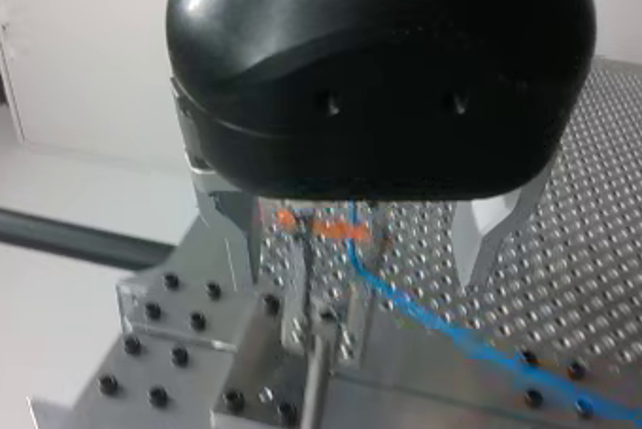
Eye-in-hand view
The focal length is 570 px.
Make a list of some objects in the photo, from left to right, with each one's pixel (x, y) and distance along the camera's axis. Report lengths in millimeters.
black screw: [108, 384]; 326 mm
black screw: [133, 346]; 347 mm
black screw: [159, 397]; 320 mm
black screw: [180, 356]; 344 mm
black screw: [197, 320]; 373 mm
black screw: [235, 403]; 316 mm
black screw: [270, 303]; 381 mm
black screw: [287, 411]; 318 mm
black screw: [533, 397]; 346 mm
black screw: [576, 371]; 367 mm
black screw: [582, 407]; 348 mm

